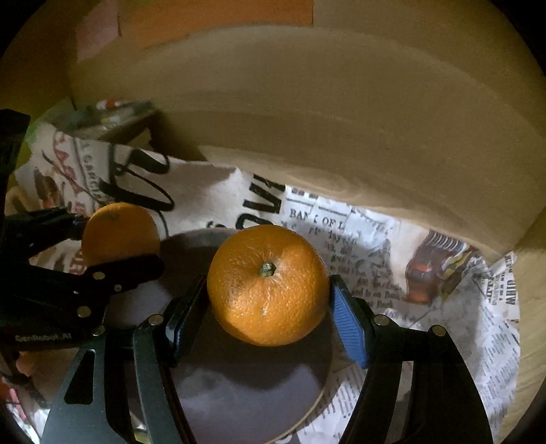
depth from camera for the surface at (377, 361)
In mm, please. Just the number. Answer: 50
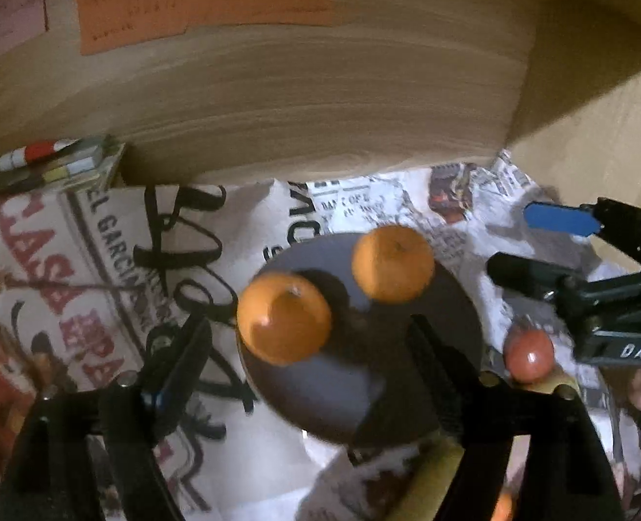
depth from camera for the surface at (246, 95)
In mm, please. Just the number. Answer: 225
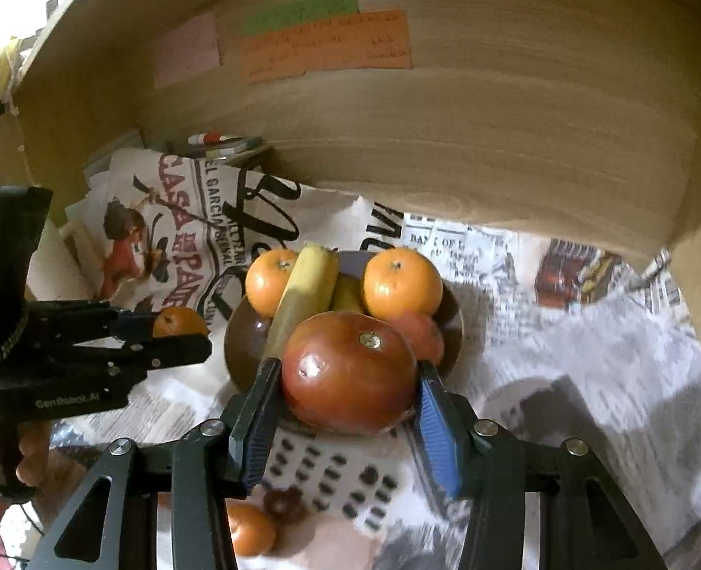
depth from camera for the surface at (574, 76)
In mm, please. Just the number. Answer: 187
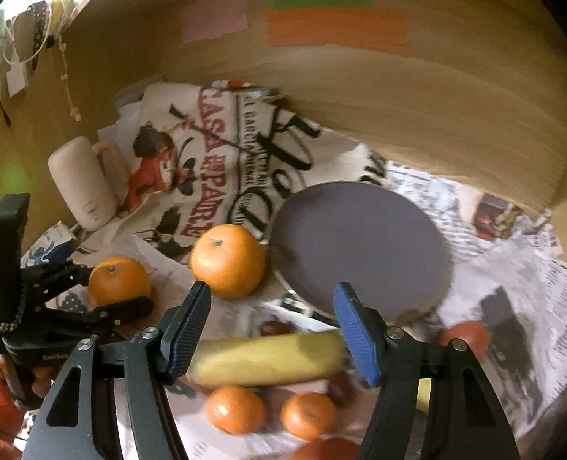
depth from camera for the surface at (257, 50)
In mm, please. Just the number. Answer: 290
